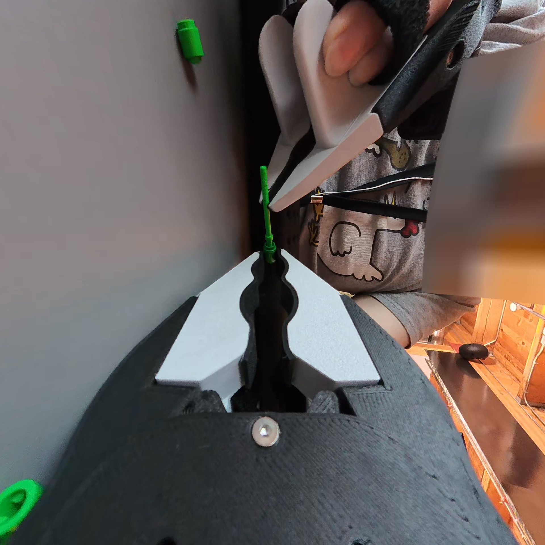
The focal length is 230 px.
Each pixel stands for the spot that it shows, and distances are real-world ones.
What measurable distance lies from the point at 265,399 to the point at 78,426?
163 millimetres

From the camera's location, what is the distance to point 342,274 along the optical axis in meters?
0.332

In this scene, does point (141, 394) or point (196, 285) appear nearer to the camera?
point (141, 394)

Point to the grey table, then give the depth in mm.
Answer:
(103, 147), 63 mm

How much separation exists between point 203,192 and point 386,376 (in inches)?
4.09

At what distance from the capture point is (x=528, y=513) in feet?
7.030

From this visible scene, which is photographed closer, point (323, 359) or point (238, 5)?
point (323, 359)

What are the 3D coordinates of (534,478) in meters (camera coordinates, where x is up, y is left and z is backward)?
(-2.122, -2.692, -2.353)

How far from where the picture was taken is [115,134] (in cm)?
6.6

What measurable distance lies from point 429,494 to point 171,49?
14.7 cm

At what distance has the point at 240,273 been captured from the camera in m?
0.109

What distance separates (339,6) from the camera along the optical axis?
0.289 feet

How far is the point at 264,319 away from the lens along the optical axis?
0.594 feet

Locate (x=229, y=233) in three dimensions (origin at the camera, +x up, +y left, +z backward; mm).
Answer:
(23, 26, -137)

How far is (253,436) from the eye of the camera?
5.0cm

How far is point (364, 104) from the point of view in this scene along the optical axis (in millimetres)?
109

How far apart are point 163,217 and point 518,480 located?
4077 millimetres

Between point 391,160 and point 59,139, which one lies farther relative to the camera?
point 391,160
